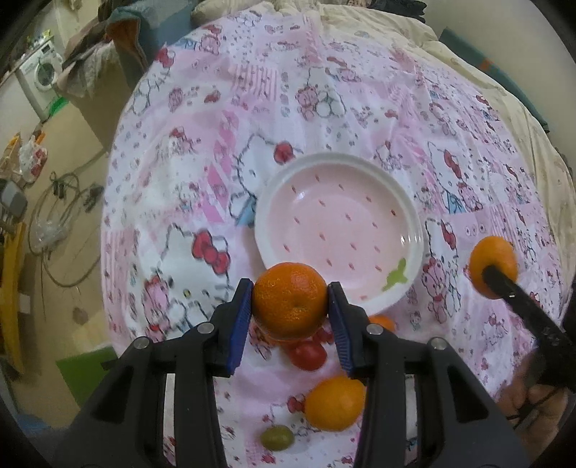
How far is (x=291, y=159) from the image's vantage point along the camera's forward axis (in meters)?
0.280

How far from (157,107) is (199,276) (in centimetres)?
27.5

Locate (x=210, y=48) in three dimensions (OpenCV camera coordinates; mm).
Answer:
(-145, -334, 284)

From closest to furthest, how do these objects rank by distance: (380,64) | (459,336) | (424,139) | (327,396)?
(327,396)
(459,336)
(424,139)
(380,64)

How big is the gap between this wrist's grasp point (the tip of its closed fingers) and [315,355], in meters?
0.100

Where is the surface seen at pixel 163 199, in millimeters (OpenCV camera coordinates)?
(-139, -35, 218)

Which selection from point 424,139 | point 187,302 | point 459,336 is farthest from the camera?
point 424,139

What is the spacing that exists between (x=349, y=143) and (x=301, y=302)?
10.45 inches

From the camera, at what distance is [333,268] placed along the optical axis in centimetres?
24.1

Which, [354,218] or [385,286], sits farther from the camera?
[354,218]

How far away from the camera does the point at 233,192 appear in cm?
24.4

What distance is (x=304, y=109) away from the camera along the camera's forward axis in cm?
31.8

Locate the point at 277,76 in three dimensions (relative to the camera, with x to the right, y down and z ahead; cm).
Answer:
(-2.2, -28.8, 34.0)

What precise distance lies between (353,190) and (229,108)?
0.212 metres

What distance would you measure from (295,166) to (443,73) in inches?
32.83

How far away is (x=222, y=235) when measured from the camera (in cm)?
22.1

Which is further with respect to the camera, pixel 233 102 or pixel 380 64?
pixel 380 64

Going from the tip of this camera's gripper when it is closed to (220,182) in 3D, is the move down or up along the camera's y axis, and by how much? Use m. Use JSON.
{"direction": "up", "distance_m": 0.091}

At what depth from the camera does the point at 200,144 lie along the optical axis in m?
0.251

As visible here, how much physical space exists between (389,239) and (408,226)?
0.103 ft

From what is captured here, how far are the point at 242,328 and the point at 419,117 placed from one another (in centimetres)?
48.4

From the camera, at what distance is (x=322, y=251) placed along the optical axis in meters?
0.247

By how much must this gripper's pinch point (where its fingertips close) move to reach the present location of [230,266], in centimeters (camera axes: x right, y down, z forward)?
(-5.7, 0.0, 7.9)

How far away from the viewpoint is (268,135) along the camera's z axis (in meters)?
0.288

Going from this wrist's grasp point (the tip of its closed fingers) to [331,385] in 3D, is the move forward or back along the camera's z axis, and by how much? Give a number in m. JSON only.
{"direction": "forward", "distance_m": 0.033}

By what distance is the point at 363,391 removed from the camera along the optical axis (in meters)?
0.157

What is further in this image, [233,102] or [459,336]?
[233,102]
